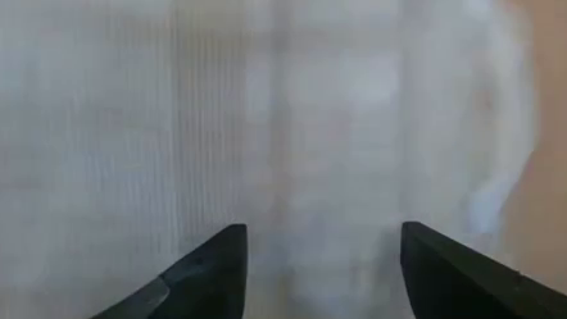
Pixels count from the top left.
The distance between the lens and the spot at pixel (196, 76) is 12.5 cm.
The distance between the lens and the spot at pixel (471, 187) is 13.2 cm.
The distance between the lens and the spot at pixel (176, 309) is 6.1 cm.
